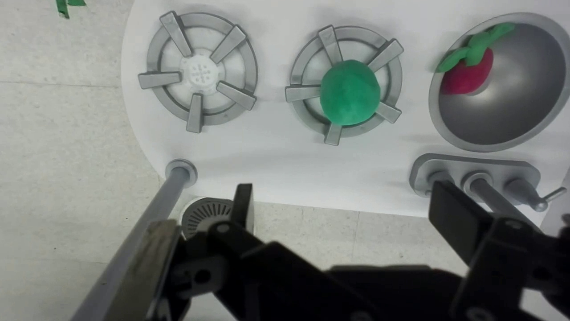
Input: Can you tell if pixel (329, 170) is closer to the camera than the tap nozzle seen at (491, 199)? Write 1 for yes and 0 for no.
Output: 0
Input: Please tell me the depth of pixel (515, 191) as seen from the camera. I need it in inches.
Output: 15.9 in
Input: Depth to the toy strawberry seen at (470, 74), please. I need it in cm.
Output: 39.4 cm
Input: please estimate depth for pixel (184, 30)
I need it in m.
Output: 0.396 m
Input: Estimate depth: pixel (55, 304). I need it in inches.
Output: 48.7 in
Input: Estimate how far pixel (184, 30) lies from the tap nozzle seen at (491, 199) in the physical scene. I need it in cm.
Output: 40.8 cm
